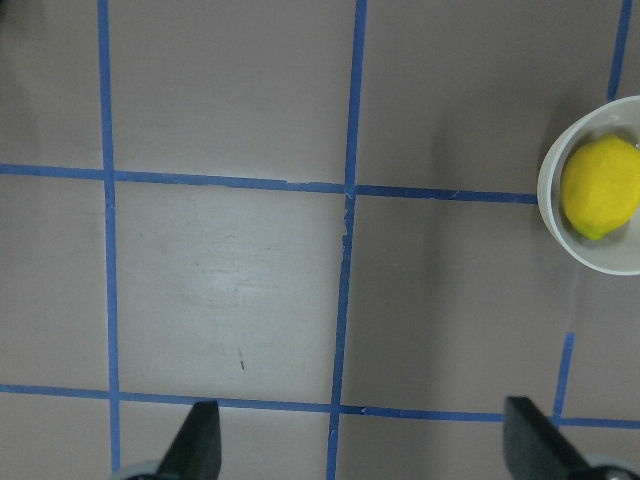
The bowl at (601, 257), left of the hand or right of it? The bowl at (601, 257)? right.
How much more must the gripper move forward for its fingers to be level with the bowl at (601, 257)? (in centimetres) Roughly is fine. 27 cm ahead.
